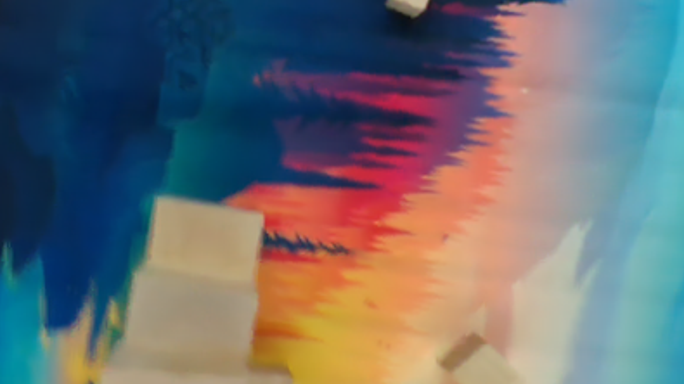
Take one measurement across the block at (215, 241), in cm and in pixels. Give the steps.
Real size ≈ 6.0 cm
Endpoints: (150, 230), (259, 249)
Size in pixels = √((259 − 150)² + (249 − 230)²) = 111 px
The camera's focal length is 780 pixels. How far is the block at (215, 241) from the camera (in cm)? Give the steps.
Distance = focal length × real size / size in pixels = 780 × 6.0 / 111 = 42.2 cm
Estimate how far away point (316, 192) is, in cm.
47.8
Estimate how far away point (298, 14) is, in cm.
46.3
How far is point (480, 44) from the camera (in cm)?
46.9
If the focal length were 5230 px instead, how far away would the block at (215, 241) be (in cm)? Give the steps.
Distance = focal length × real size / size in pixels = 5230 × 6.0 / 111 = 282.7 cm
